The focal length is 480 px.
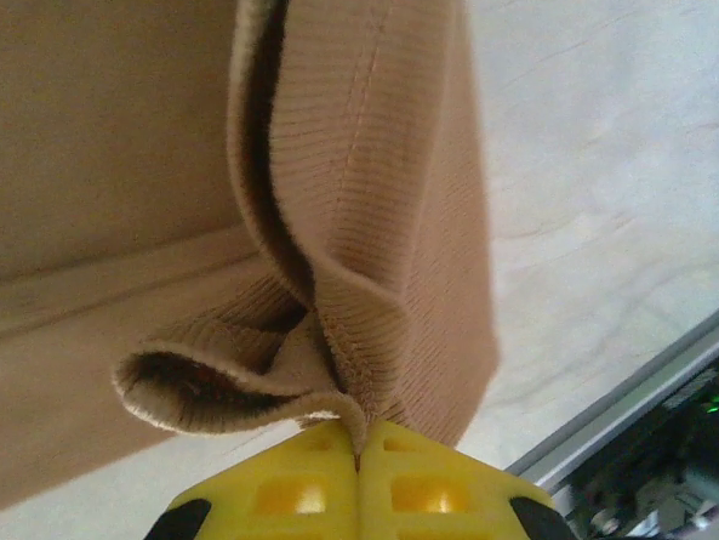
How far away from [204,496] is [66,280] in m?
0.09

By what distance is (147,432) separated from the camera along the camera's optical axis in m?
0.14

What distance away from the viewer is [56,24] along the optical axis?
0.11m

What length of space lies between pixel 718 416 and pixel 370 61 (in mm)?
308

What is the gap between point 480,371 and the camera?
0.635ft

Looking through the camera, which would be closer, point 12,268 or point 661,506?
point 12,268

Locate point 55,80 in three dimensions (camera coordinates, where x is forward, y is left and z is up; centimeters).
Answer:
(11.0, 7.1, 4.4)

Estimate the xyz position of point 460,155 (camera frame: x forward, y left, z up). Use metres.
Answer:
(0.165, -0.035, 0.039)

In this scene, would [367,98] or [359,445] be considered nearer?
[359,445]

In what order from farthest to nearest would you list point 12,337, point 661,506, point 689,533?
point 689,533 > point 661,506 > point 12,337

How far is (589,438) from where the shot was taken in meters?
0.26

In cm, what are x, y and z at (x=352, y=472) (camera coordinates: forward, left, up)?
(7.0, 0.1, -3.0)

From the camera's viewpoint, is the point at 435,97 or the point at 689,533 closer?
the point at 435,97

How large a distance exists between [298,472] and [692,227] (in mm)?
267

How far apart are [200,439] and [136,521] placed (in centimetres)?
3.3

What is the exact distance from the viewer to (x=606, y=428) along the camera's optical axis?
10.54 inches

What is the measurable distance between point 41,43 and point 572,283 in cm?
21.3

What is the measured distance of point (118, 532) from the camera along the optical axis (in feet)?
0.49

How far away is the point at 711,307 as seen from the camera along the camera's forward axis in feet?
0.94

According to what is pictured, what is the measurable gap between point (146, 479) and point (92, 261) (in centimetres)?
7.3

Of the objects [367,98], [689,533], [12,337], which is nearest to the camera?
[367,98]

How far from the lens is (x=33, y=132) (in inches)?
4.35

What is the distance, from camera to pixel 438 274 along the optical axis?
0.16m
